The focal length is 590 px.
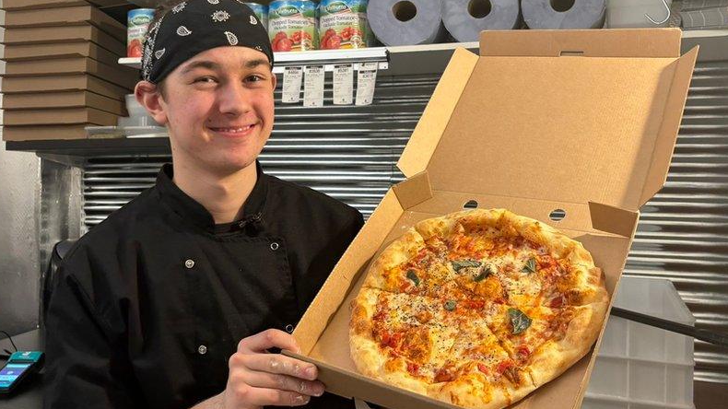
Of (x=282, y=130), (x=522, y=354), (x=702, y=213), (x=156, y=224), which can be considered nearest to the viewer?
(x=522, y=354)

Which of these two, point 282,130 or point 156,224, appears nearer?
point 156,224

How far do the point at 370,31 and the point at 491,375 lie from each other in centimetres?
173

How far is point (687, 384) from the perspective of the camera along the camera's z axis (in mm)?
1587

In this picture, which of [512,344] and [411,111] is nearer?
[512,344]

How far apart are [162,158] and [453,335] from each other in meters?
2.36

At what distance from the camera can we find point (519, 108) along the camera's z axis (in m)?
1.40

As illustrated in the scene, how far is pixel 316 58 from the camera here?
2381 mm

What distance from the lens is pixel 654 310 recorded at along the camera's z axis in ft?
5.96

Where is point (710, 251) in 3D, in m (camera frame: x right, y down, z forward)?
(1.37, 0.19, 2.40)

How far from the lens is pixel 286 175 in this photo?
2.94 meters

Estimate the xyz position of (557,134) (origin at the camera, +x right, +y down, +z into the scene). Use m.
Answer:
(0.43, -0.16, 1.34)

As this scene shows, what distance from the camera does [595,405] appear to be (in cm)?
167

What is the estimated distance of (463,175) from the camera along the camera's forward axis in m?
1.37

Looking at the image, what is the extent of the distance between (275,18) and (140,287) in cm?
151

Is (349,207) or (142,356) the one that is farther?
(349,207)

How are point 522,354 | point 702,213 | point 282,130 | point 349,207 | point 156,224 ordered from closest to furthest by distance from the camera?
1. point 522,354
2. point 156,224
3. point 349,207
4. point 702,213
5. point 282,130

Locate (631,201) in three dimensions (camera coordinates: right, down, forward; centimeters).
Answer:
(54, -1, 121)

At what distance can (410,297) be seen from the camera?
50.8 inches

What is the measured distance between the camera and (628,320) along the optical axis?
162 cm

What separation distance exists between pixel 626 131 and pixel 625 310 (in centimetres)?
44

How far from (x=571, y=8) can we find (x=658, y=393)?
4.31 ft

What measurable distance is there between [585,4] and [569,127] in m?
0.99
